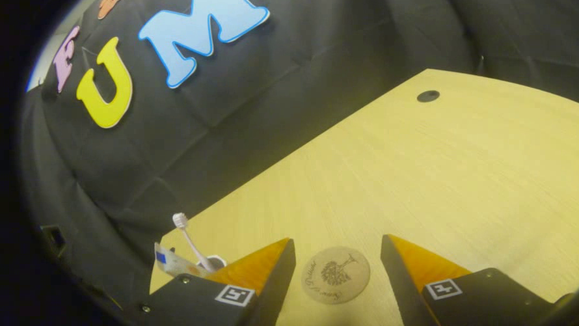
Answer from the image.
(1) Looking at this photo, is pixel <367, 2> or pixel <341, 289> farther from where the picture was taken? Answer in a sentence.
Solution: Checking pixel <367, 2> against pixel <341, 289>, the farther from the camera turns out to be pixel <367, 2>.
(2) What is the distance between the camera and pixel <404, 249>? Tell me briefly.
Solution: Pixel <404, 249> has a depth from the camera of 4.2 inches.
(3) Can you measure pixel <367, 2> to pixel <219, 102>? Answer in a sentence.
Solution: The vector from pixel <367, 2> to pixel <219, 102> has a length of 20.7 inches.
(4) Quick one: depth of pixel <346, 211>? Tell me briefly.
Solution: The z-distance from the camera to pixel <346, 211> is 11.9 inches.
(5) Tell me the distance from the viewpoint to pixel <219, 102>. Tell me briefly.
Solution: Pixel <219, 102> appears at a camera distance of 21.0 inches.
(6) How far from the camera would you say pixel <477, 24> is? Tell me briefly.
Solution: Judging by eye, pixel <477, 24> is 10.8 inches from the camera.
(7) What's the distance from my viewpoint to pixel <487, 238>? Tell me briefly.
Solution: Looking through the camera, pixel <487, 238> is about 5.2 inches away.
